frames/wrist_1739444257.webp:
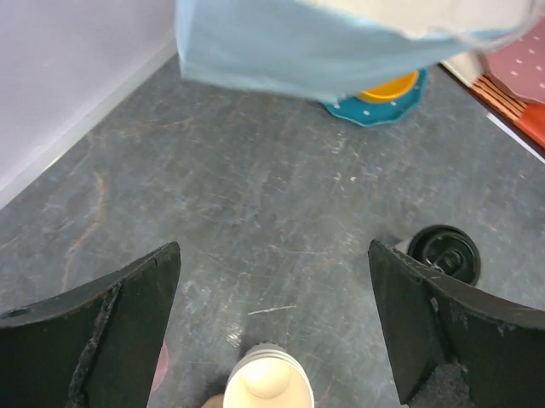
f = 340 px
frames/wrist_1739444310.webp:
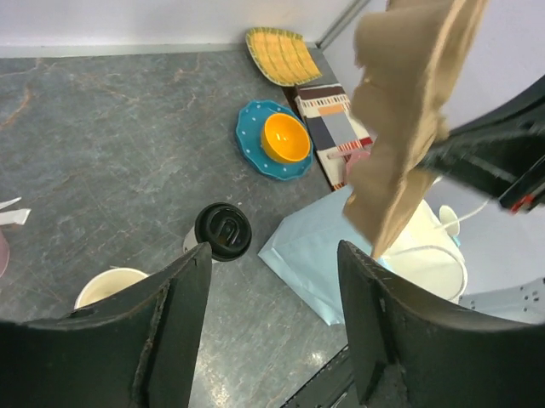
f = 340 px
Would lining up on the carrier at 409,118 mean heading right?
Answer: Yes.
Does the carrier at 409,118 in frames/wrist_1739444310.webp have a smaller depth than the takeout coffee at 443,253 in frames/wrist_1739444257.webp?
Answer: Yes.
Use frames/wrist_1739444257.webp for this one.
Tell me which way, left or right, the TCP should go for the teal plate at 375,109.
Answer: Right.
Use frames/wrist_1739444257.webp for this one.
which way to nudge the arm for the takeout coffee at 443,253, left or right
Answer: Right.
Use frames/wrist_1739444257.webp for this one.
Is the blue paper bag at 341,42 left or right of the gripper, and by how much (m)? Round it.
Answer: 0.04m to the right.
